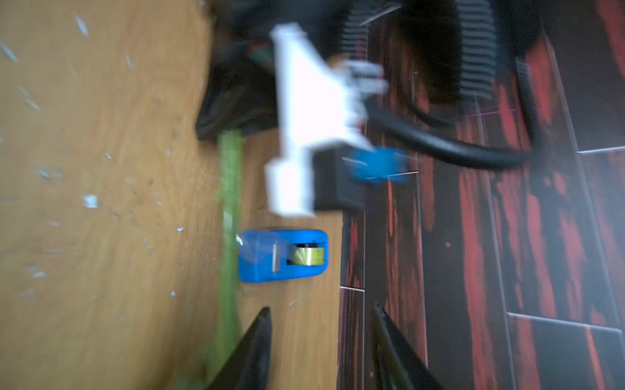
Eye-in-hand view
[INFO] range to the blue tape dispenser from gripper tips: 15 centimetres
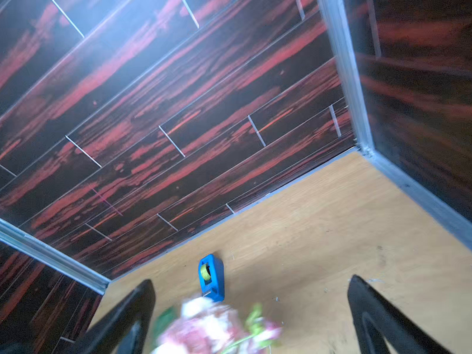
[INFO] range to the stem from gripper tips: 22 centimetres
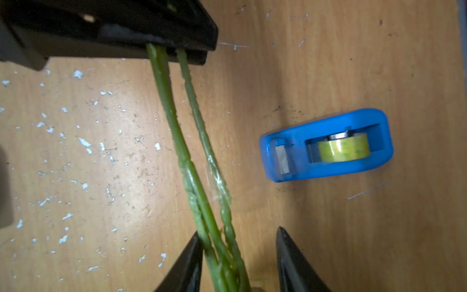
[INFO] range to the blue tape dispenser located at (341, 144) from gripper tips: 12 centimetres
